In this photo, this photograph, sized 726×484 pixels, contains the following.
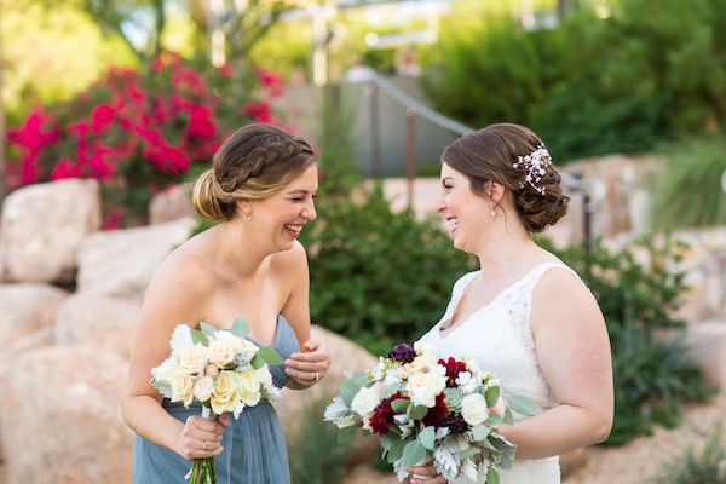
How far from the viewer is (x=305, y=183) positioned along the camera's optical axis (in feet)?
9.95

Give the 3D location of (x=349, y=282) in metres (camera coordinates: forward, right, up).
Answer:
(6.77, -0.09, -0.26)

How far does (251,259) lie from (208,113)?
656 cm

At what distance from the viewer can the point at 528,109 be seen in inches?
546

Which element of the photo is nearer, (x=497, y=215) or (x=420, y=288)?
(x=497, y=215)

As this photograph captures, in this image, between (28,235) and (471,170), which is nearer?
(471,170)

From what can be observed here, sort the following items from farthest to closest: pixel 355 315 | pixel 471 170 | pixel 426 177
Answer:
pixel 426 177 > pixel 355 315 > pixel 471 170

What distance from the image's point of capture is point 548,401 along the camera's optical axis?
9.14 ft

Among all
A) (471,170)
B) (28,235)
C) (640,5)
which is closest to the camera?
(471,170)

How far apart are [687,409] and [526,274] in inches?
168

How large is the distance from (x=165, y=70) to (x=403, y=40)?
14530mm

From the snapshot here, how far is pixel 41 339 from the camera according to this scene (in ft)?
24.7

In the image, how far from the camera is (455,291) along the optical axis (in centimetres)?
312

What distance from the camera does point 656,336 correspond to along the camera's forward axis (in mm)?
6992

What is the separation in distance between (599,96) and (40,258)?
7144 millimetres

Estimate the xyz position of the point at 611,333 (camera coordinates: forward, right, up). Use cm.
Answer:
(688, 163, -60)

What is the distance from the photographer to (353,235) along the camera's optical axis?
6.95 meters

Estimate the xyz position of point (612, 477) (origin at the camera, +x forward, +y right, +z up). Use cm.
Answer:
(595, 142, -134)

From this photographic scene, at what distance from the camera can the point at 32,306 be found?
27.0 feet

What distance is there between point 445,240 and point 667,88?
19.4 ft

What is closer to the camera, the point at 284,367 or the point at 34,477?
the point at 284,367

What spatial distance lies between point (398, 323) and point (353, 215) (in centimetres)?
82

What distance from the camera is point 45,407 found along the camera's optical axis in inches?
204
